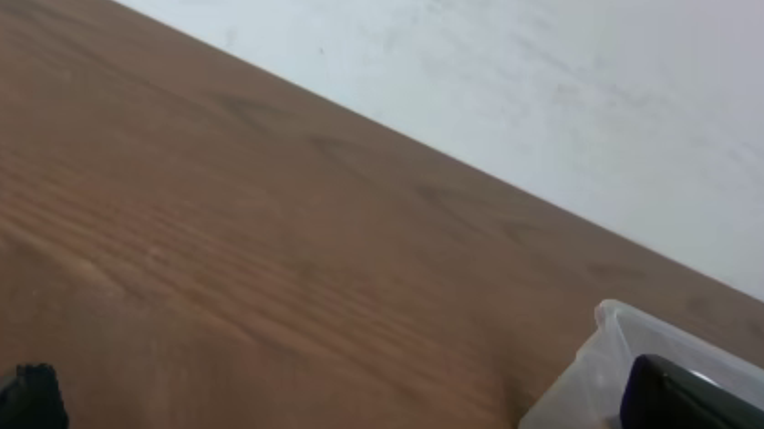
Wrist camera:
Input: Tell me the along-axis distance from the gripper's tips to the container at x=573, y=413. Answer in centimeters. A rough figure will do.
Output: Around 15 centimetres
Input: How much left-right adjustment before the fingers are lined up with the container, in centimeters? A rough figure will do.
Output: Right: 13 centimetres
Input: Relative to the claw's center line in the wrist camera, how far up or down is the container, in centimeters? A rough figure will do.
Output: Down: 17 centimetres
